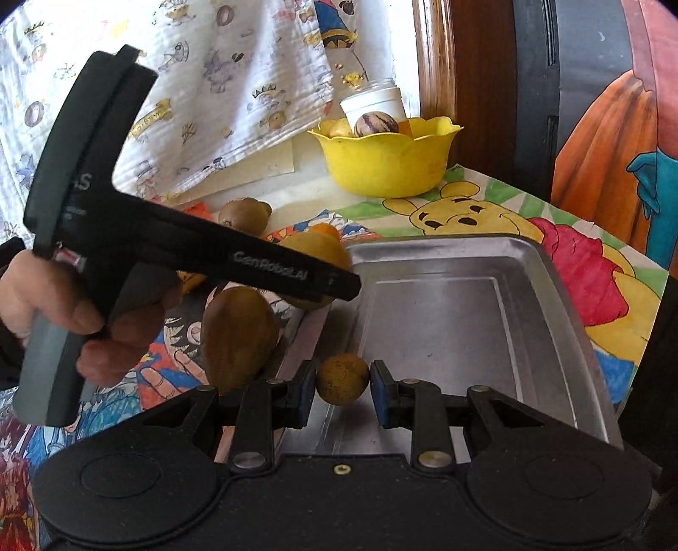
how wide is the small speckled fruit at pixel 342,377, more than 1.1 cm?
Yes
From this vantage point, how far off is the bright yellow bowl? Round it.
36 cm
Work out whether the tray or the small speckled fruit at pixel 342,377 is the more distant one.
The tray
